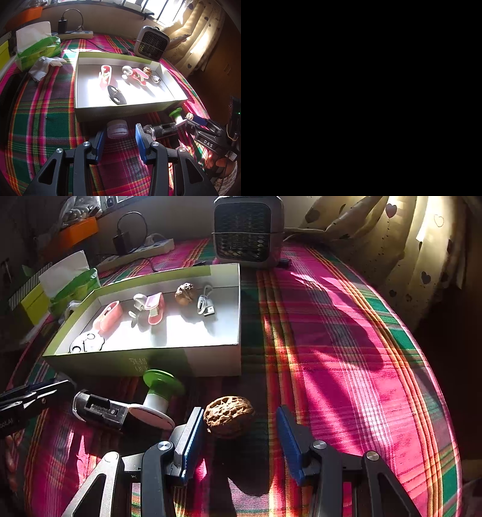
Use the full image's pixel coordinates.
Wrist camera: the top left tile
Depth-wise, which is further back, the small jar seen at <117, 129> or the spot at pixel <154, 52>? the spot at pixel <154, 52>
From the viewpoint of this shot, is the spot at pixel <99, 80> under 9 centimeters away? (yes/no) no
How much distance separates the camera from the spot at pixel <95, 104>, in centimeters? 14.3 centimeters
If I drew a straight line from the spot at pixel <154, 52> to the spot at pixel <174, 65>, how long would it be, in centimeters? 53.4 centimeters
